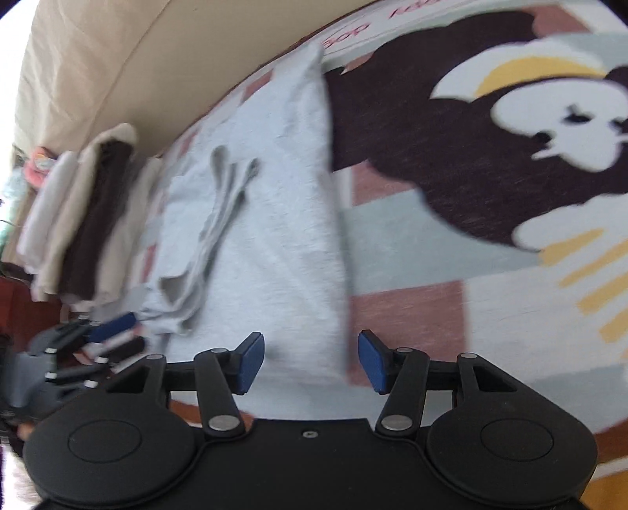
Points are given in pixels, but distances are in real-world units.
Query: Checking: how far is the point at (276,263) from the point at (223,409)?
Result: Approx. 15.0 centimeters
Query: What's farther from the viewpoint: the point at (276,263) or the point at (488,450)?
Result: The point at (276,263)
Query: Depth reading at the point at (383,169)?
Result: Approx. 18.6 centimeters
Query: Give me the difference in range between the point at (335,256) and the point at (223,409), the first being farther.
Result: Approx. 11.9 centimeters
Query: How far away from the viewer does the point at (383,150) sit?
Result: Approx. 19.1 centimeters
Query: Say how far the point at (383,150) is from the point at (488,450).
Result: Approx. 19.5 centimeters
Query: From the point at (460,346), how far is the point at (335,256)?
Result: Approx. 9.2 centimeters
